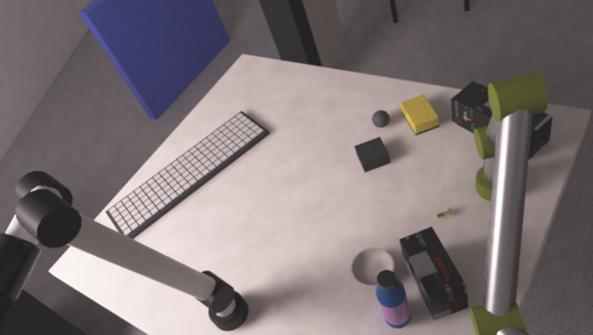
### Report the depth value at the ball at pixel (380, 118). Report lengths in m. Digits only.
1.168

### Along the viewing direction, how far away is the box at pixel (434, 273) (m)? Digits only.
0.837

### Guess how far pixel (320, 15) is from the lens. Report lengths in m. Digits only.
2.603

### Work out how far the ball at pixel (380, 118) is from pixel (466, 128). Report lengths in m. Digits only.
0.188

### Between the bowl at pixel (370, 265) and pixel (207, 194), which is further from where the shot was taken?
pixel (207, 194)

